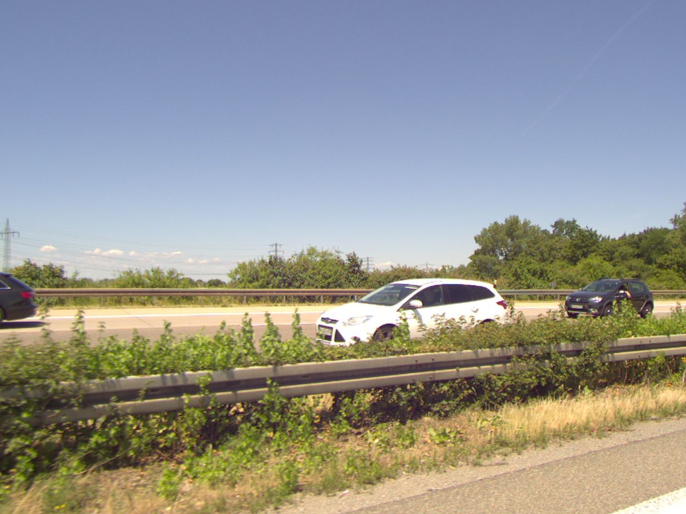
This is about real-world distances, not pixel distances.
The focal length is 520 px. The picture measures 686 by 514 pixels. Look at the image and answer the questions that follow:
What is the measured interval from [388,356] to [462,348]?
1043 millimetres

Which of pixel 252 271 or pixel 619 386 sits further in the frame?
pixel 252 271

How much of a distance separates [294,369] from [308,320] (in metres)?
11.1

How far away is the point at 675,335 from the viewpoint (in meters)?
7.98

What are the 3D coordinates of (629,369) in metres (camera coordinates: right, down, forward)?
(4.19, 1.58, 7.65)

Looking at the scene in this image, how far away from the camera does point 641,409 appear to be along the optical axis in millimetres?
5783

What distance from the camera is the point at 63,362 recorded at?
389 cm

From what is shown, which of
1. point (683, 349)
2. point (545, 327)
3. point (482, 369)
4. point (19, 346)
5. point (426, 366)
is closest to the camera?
point (19, 346)

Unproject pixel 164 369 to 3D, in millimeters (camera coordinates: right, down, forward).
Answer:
(-1426, 863, 4162)

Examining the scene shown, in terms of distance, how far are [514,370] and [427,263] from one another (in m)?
28.6

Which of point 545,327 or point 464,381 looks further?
point 545,327

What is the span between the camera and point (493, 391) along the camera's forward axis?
5.94 meters

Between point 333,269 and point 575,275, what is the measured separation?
853 inches

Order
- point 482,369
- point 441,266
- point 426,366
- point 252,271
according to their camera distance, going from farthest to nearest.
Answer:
1. point 441,266
2. point 252,271
3. point 482,369
4. point 426,366

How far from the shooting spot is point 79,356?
12.8 feet

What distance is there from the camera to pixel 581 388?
6842mm

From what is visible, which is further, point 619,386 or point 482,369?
point 619,386

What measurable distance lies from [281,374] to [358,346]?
3.44 ft

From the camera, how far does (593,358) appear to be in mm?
6818

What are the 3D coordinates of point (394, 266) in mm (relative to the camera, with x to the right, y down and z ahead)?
(3170, 592, 32375)

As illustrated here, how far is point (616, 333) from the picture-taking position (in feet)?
23.2

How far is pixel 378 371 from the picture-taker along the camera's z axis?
5182 millimetres

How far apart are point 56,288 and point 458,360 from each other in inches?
465
